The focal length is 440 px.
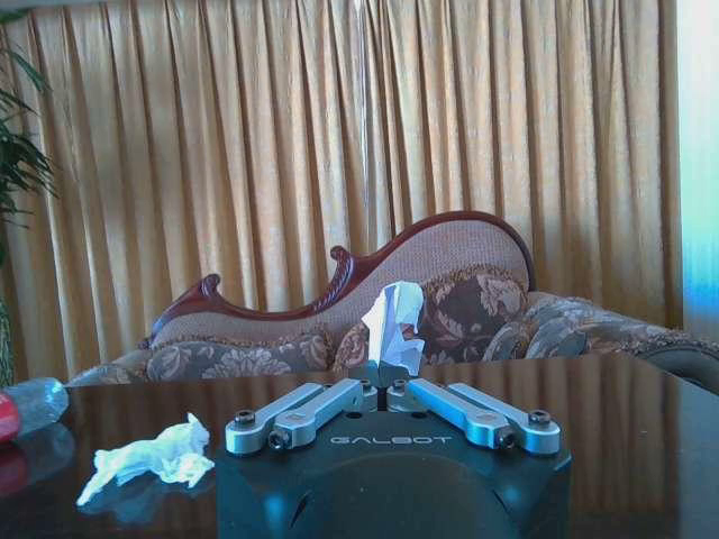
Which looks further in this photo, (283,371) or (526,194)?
(526,194)

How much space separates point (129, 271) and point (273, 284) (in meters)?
0.831

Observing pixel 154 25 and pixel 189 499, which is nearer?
pixel 189 499

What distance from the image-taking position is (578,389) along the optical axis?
557 mm

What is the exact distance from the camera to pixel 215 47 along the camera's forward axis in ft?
7.713

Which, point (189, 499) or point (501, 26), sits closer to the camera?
point (189, 499)

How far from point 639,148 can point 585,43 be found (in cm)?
63.7

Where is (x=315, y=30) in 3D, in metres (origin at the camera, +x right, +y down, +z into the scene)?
(-0.211, -1.288, 2.326)

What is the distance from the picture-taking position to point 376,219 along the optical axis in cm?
239.2

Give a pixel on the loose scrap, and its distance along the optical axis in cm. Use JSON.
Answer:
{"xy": [152, 460], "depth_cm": 42.2}

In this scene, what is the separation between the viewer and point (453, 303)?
159.3cm

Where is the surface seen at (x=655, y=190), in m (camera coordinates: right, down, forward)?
(1.621, -0.445, 2.352)

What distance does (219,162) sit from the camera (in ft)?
7.891

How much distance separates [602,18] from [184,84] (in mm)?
2269

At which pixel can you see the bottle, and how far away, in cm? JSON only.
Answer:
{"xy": [28, 408], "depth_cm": 53.4}

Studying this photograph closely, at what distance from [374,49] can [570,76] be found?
1064 mm

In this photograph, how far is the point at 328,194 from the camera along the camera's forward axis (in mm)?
2384

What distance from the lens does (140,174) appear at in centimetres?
242.4

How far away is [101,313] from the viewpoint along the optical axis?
247.7cm
